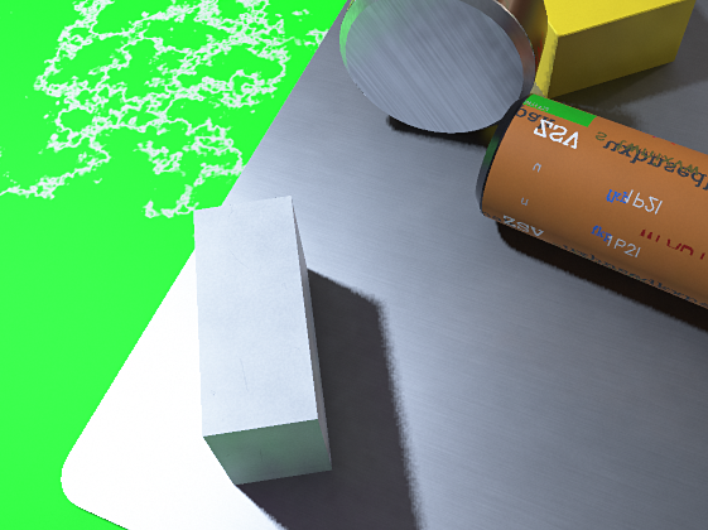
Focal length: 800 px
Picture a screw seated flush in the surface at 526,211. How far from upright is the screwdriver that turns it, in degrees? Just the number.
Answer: 80
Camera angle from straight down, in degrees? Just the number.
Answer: 33
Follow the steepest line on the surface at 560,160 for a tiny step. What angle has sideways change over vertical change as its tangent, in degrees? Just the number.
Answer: 62
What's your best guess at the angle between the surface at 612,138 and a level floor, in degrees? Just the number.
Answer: 10
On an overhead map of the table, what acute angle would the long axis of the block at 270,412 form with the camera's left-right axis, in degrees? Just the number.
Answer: 82
